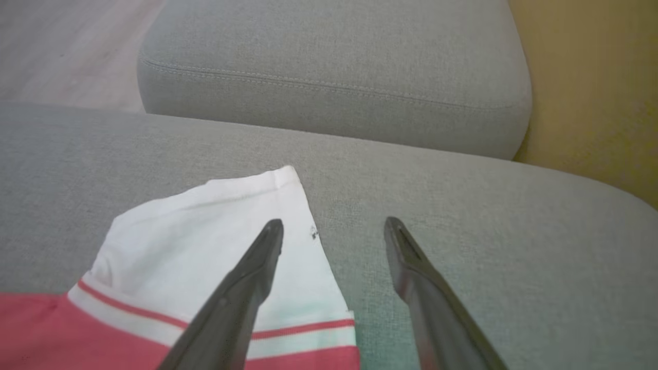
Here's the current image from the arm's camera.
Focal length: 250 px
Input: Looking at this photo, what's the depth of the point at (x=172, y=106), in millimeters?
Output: Maybe 340 mm.
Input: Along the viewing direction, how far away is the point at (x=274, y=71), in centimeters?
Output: It's about 30.3 cm away.
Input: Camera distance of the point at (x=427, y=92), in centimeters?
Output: About 29.1 cm from the camera.
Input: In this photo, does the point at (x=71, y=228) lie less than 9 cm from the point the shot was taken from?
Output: No.
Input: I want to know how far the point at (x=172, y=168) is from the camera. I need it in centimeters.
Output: Estimated at 19.6 cm.
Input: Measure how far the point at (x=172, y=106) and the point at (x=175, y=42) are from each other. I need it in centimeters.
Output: About 8.2 cm.
